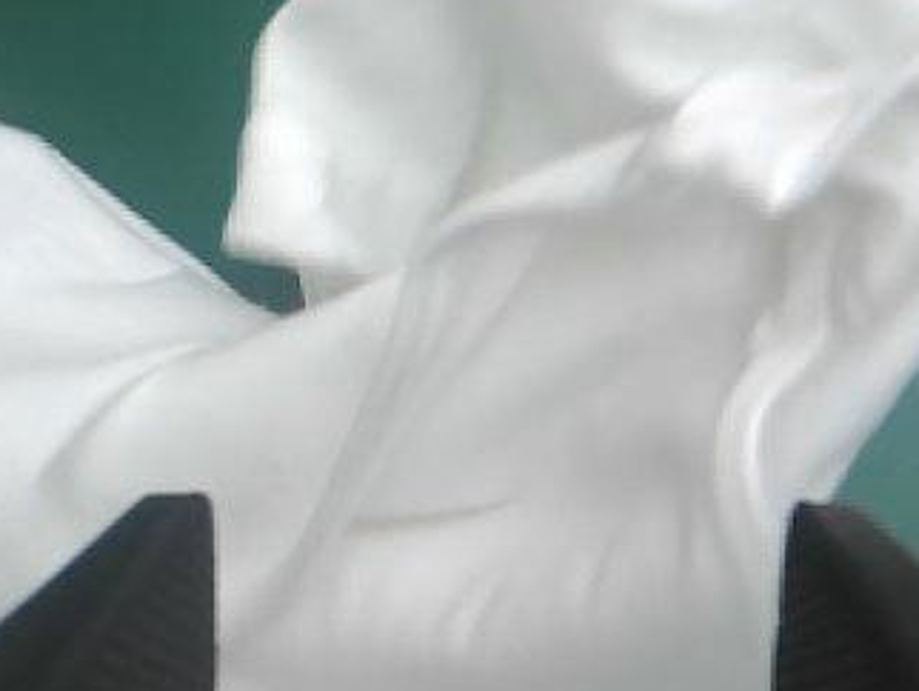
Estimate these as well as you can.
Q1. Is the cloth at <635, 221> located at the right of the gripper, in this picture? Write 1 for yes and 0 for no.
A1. 1

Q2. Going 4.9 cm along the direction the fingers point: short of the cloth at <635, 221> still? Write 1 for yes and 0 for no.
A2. 1

